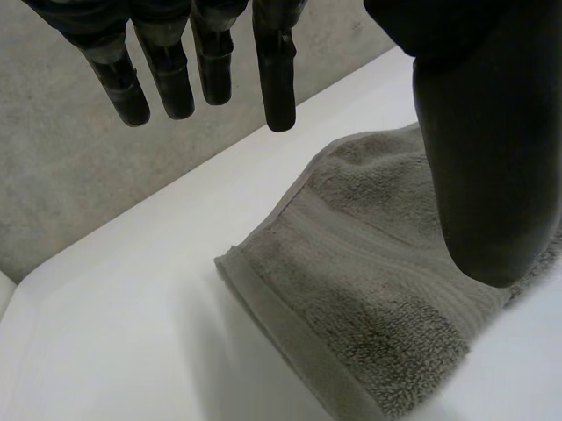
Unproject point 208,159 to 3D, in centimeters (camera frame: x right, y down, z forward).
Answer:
(-13.7, -10.2, 64.5)

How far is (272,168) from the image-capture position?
473 millimetres

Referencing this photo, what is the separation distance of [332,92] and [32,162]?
0.523 metres

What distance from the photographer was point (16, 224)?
21.52 inches

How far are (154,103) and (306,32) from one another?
318mm

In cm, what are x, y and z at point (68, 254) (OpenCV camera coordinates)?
(-34.5, 6.7, 55.4)

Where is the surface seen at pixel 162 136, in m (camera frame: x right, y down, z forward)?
(-0.208, -0.135, 0.600)

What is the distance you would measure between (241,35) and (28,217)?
0.470 m

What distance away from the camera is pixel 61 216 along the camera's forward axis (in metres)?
0.570

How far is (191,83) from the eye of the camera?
592mm

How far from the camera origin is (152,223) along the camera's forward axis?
0.505 meters

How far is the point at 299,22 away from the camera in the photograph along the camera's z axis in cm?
64.4

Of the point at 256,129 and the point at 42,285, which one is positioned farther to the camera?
the point at 256,129

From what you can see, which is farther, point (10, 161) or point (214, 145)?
point (214, 145)

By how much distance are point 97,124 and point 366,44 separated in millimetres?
548

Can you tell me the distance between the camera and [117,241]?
510 mm

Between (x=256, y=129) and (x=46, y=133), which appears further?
(x=256, y=129)

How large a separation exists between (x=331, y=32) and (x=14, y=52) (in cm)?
53.1

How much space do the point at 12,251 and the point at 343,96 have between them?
61.3 cm

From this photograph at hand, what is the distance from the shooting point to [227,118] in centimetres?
64.0

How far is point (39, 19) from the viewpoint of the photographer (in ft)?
1.587
